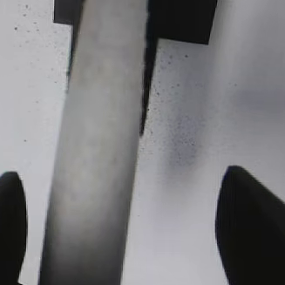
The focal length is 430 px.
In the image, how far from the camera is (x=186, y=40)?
20.7cm

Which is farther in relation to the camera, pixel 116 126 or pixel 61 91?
pixel 61 91

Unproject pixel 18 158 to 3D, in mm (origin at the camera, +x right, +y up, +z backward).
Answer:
(-72, -9, -245)

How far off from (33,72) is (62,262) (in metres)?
0.153

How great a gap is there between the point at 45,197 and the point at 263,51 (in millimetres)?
148

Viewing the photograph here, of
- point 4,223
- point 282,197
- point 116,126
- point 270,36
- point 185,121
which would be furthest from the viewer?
point 282,197

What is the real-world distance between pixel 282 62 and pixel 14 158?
0.509 ft

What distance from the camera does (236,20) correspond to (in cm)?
20.5

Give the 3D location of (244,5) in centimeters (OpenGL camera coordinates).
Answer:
(4.8, 6.5, -20.1)

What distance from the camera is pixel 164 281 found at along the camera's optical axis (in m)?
0.285

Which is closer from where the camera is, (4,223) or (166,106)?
(4,223)

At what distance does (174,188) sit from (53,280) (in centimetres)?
16.8

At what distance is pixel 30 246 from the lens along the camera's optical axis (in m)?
0.275

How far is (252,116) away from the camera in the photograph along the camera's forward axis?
228mm

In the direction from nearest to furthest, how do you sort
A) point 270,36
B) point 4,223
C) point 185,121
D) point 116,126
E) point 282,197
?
point 116,126 → point 4,223 → point 270,36 → point 185,121 → point 282,197

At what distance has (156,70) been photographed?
8.59 inches

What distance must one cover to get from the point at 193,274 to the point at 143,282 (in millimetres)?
33

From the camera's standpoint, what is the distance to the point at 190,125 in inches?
9.12

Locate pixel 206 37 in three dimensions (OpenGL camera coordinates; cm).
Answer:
(3.1, 5.1, -20.6)

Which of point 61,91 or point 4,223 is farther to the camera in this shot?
point 61,91

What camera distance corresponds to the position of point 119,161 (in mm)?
83

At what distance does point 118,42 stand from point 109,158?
0.022 metres

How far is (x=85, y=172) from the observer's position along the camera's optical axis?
81 millimetres
